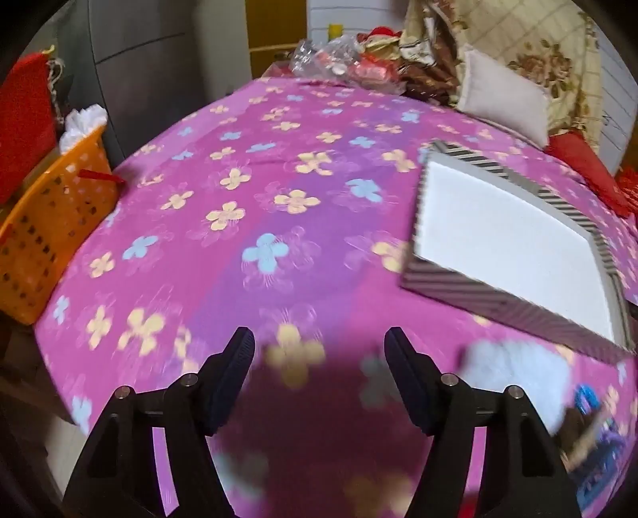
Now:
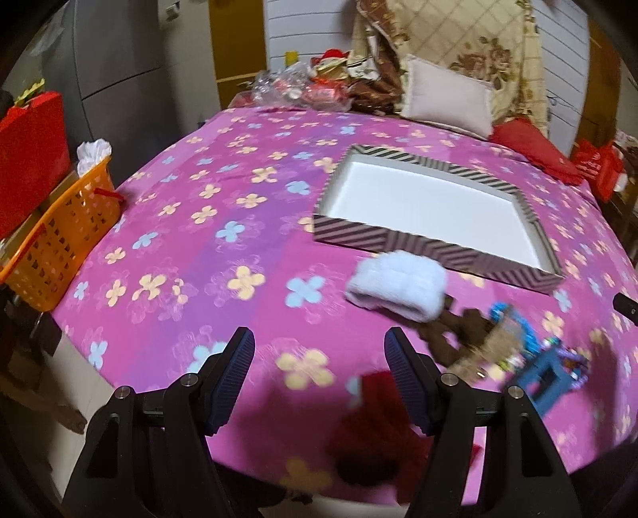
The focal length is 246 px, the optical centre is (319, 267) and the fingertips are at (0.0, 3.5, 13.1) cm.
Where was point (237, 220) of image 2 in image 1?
[277, 234]
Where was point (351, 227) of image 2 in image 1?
[465, 285]
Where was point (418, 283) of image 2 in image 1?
[550, 397]
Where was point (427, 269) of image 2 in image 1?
[559, 376]
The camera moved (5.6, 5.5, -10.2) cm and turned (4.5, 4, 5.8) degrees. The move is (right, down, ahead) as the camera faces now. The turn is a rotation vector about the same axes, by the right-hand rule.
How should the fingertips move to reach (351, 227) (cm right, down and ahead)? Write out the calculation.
Match in image 1: (465, 285)
Lens distortion: too large to triangulate
Depth ≈ 24.8 cm
Right of the camera = (x - centre x) * depth / focal length = (351 - 319) * 24.8 / 246 = 3.2 cm
Down from the camera = (y - centre y) * depth / focal length = (227 - 267) * 24.8 / 246 = -4.0 cm
From the fingertips = (right, down, depth) - fingertips = (3.2, -4.0, 24.8) - (0.0, 3.5, 13.1) = (3.2, -7.5, 11.7) cm
Between the fingers? no
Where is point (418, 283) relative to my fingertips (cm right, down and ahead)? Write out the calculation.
Match in image 1: (550, 397)
Lens distortion: too large to triangulate
Depth ≈ 17.9 cm
Right of the camera ≈ 7.6 cm
Down from the camera ≈ 1.2 cm
From the fingertips = (right, down, depth) - fingertips = (7.6, 1.2, 17.9) - (0.0, 3.5, 13.1) = (7.6, -2.3, 4.8) cm
Between the fingers? no
